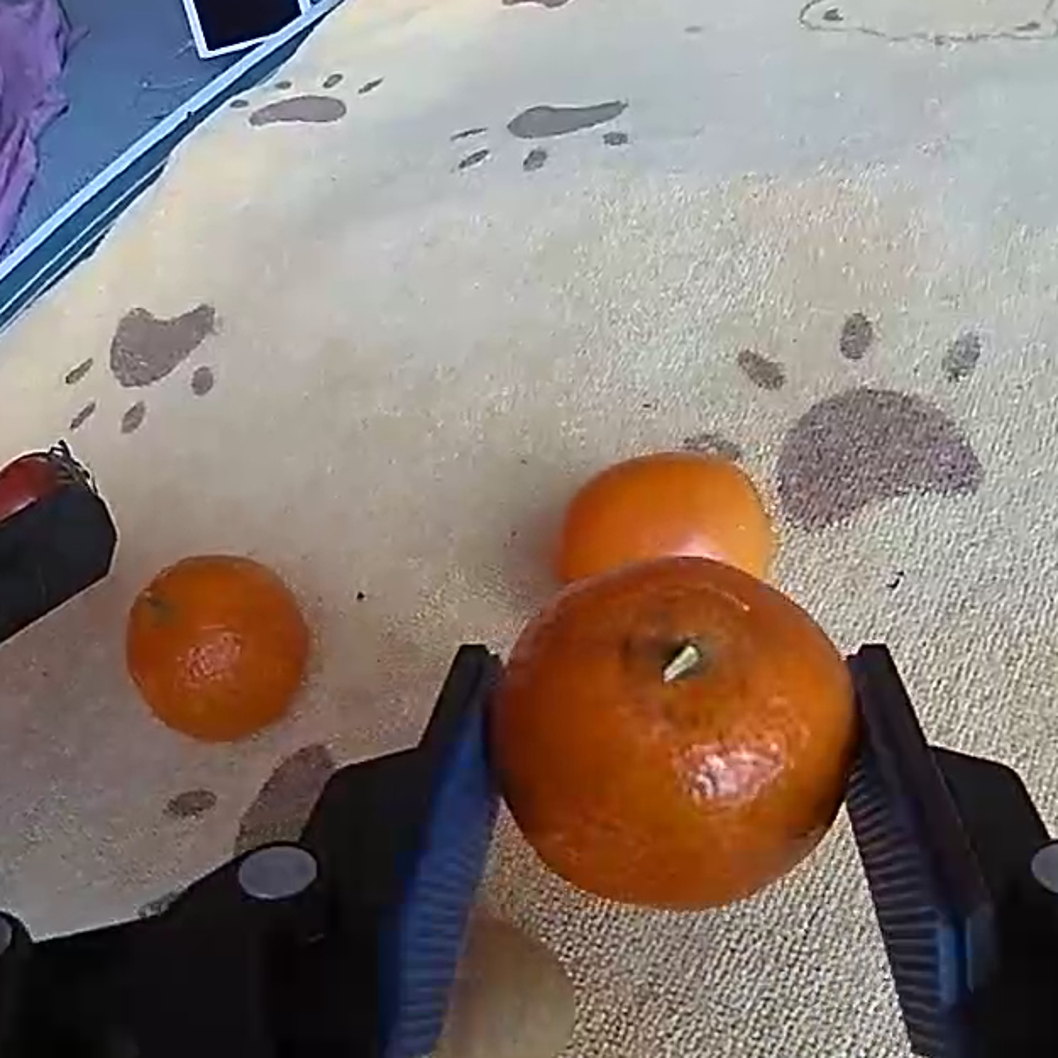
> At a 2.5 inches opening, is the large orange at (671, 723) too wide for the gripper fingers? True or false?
False.
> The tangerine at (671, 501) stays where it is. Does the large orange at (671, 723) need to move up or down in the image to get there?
up
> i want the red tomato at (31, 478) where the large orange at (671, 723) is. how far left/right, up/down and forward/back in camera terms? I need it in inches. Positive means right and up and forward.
4.9, -0.7, -3.2
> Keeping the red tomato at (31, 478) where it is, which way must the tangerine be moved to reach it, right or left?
left
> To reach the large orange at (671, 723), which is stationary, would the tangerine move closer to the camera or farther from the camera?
closer
